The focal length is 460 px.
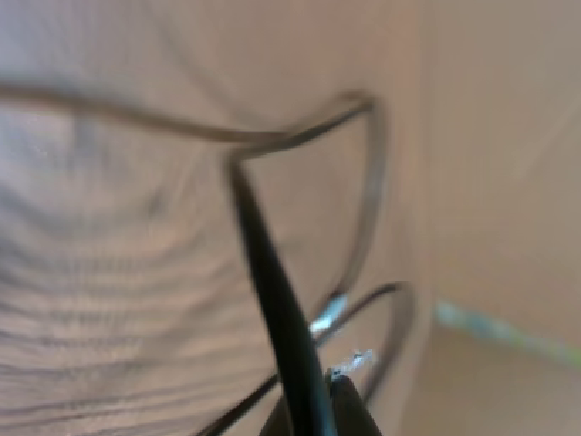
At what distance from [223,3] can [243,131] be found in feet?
0.167

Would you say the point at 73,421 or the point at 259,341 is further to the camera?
the point at 259,341

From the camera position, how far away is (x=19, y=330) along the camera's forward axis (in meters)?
0.131

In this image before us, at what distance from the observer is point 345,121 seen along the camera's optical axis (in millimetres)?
298

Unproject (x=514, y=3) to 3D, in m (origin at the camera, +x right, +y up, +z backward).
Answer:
(0.160, 0.153, -0.319)

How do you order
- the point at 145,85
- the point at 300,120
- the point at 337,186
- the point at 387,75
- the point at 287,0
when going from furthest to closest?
1. the point at 387,75
2. the point at 337,186
3. the point at 300,120
4. the point at 287,0
5. the point at 145,85

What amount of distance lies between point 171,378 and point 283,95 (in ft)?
0.454

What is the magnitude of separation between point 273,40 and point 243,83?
1.12 inches

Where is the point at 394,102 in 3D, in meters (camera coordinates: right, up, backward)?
(0.084, 0.093, -0.370)

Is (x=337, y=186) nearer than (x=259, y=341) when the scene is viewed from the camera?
No

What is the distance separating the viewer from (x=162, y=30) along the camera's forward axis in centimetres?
15.2

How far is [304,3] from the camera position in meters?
0.225

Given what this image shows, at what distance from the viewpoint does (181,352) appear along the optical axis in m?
0.199

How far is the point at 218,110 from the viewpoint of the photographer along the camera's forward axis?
186 millimetres

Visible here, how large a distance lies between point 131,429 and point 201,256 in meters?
0.072

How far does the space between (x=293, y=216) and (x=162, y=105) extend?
0.382 ft

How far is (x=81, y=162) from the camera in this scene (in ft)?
0.451

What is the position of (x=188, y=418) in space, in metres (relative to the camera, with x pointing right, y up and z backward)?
(-0.047, -0.093, -0.215)

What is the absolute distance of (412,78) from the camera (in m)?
0.396

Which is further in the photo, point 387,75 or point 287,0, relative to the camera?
point 387,75

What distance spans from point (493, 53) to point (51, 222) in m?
0.342

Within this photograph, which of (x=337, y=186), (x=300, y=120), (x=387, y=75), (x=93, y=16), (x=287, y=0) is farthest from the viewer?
(x=387, y=75)

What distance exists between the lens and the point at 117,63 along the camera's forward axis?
0.141 metres
